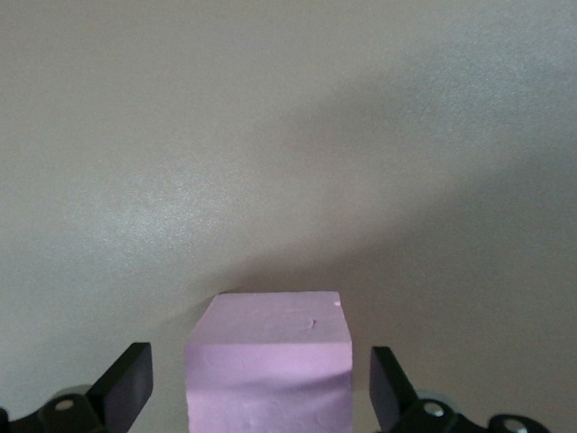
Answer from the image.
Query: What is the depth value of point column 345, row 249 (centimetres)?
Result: 18.9 centimetres
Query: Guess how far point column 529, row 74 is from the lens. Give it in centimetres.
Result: 17.3 centimetres
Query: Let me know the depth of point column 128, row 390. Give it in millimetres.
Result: 128 millimetres
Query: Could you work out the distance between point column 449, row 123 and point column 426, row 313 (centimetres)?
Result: 9.5 centimetres
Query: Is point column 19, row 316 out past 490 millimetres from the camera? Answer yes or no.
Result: no
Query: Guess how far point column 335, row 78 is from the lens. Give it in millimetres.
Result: 178 millimetres
